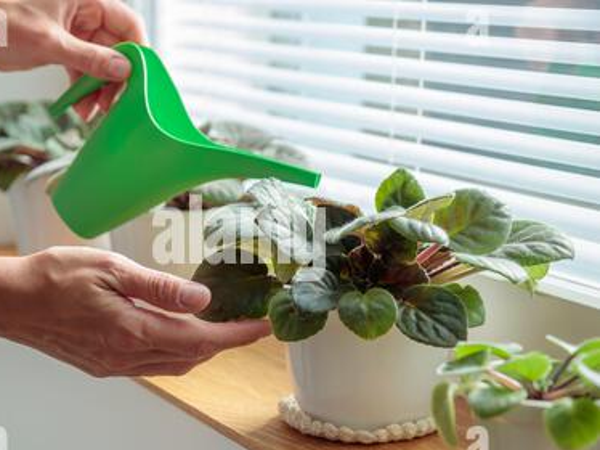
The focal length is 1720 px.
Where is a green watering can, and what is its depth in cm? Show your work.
Location: (146, 153)
Edges: (72, 163), (316, 172)
Apparent span = sqrt((316 - 72)**2 + (172 - 163)**2) = 244 px
Physical span ~ 20.8 cm
Distance = focal length * physical span / apparent span = 1720 * 20.8 / 244 = 146.6 cm
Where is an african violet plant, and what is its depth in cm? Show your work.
Location: (368, 259)
Edges: (198, 269), (573, 253)
Apparent span = sqrt((573 - 198)**2 + (269 - 253)**2) = 375 px
Physical span ~ 27.4 cm
Distance = focal length * physical span / apparent span = 1720 * 27.4 / 375 = 125.7 cm
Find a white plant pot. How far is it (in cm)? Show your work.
Location: (364, 381)
Edges: (289, 367), (430, 394)
Apparent span = sqrt((430 - 289)**2 + (394 - 367)**2) = 144 px
Physical span ~ 10.9 cm
Distance = focal length * physical span / apparent span = 1720 * 10.9 / 144 = 130.2 cm
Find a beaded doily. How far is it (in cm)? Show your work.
Location: (347, 433)
Edges: (283, 418), (432, 433)
Apparent span = sqrt((432 - 283)**2 + (433 - 418)**2) = 150 px
Physical span ~ 11.5 cm
Distance = focal length * physical span / apparent span = 1720 * 11.5 / 150 = 131.9 cm
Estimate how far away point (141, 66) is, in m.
1.479
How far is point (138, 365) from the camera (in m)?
1.311
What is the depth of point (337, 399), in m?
1.303
